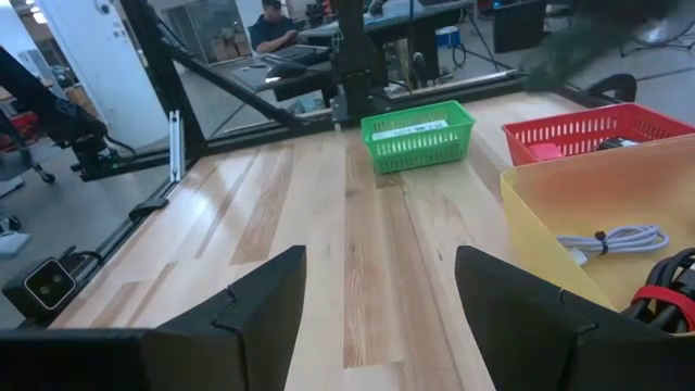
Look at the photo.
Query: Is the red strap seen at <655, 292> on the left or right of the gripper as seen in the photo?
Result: Right, I think.
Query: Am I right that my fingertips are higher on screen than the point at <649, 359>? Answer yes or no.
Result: Yes.
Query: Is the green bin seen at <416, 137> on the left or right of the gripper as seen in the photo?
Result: Right, I think.
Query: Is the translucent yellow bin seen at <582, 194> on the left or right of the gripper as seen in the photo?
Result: Right, I think.
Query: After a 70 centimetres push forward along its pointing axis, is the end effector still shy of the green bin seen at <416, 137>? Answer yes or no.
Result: no
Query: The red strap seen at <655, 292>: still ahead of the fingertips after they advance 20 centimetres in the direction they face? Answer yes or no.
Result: no
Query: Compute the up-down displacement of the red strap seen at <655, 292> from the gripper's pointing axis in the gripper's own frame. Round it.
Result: A correction of 8 centimetres down.
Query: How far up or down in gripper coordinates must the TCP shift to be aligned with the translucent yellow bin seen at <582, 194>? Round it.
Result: It's 6 centimetres down in the gripper's frame.
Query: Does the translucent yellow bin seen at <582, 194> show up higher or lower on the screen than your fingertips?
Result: In the image, the translucent yellow bin seen at <582, 194> appears higher than the fingertips.
